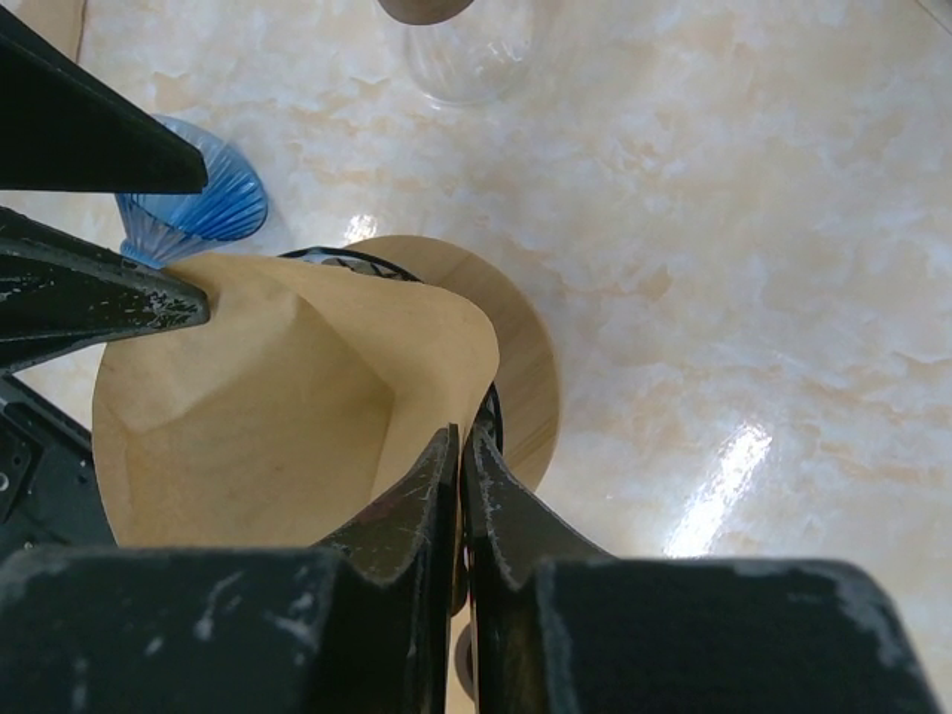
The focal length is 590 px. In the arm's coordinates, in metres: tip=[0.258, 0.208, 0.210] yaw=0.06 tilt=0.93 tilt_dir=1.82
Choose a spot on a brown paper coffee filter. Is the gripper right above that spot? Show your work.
Brown paper coffee filter: at (249, 427)
Where the gripper would land: (501, 425)
Gap right in the picture ~ -0.058 m
Gap up in the picture ~ 0.002 m
Picture right, in the arm's axes = (cos(yaw), sin(yaw)) = (cos(0.06), sin(0.06)) = (0.998, 0.060)
Picture up, in the arm's axes = (-sin(yaw), cos(yaw)) = (-0.060, 0.998)
Move = gap right * picture right + gap up * picture up = -0.058 * (0.998, 0.060) + 0.002 * (-0.060, 0.998) = (-0.058, -0.001) m
Target = tip + move = (0.258, 0.208) + (-0.058, -0.001) = (0.200, 0.207) m
Length of the move = sqrt((-0.058)**2 + (-0.001)**2) = 0.058 m
Lined up (within 0.02 m)? 0.058 >= 0.02, so no
